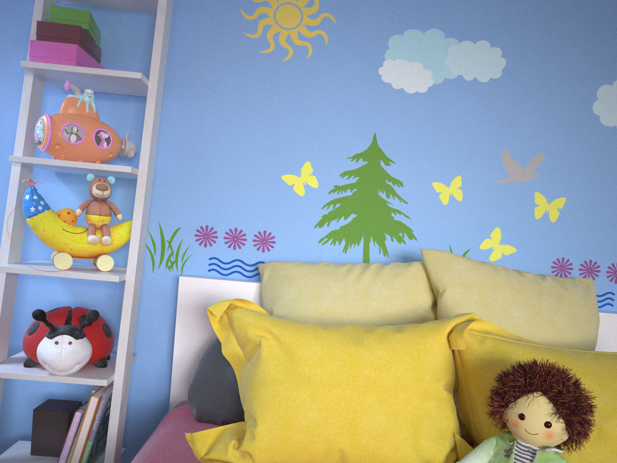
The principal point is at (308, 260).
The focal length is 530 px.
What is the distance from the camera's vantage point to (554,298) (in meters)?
1.53

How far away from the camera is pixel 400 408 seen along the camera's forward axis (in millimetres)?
1129

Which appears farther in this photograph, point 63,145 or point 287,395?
point 63,145

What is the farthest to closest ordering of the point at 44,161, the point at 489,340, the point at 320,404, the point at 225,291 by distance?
1. the point at 225,291
2. the point at 44,161
3. the point at 489,340
4. the point at 320,404

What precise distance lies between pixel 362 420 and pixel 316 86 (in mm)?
1122

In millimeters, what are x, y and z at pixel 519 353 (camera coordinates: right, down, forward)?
(483, 212, 1219)

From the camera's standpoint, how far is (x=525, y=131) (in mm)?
1798

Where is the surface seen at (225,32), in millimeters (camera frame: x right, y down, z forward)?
(-273, -746, 1746)

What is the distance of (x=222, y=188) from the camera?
1775mm

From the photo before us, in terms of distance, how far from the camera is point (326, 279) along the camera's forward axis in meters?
1.55

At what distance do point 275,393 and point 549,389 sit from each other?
21.5 inches

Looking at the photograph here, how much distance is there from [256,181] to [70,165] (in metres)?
0.57

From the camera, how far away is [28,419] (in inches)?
70.8

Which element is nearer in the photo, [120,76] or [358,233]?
[120,76]

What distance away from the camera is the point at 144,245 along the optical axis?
162cm

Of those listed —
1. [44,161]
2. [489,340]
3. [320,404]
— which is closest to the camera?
[320,404]

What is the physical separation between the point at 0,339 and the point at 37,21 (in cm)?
91

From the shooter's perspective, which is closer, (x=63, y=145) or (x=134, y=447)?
(x=63, y=145)

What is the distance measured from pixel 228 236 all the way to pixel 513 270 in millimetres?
914

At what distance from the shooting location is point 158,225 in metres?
1.78

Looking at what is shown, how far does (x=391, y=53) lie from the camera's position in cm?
177

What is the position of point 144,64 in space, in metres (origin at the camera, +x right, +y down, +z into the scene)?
(-0.54, -0.64, 1.74)

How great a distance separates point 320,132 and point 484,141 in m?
0.56
